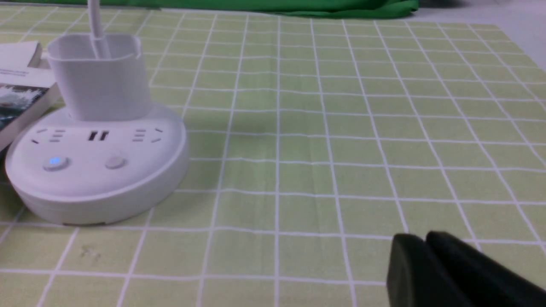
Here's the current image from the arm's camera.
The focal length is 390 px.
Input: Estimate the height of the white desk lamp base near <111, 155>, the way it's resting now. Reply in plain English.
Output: Its top is 3.5 inches up.
